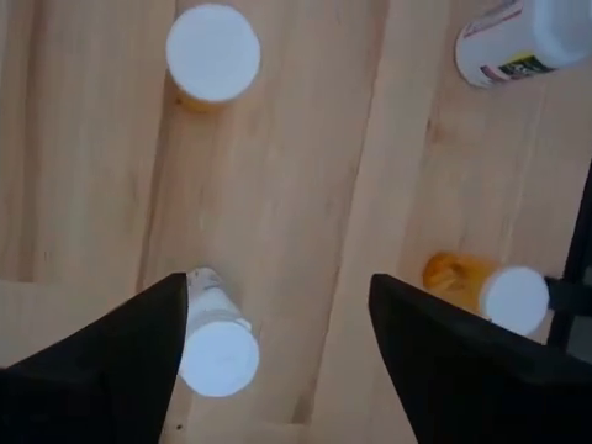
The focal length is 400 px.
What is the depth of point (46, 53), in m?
0.23
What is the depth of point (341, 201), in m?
0.28
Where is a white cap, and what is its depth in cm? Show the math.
Pixel: (213, 53)
Edge pixels: (167, 53), (259, 53)
Span in the image = 259 - 167 = 92 px
True span ≈ 4.3 cm
Depth = focal length * true span / span in the image = 400 * 4.3 / 92 = 18.7 cm
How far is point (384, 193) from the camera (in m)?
0.28
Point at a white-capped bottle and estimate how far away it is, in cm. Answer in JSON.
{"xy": [534, 36], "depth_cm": 22.1}
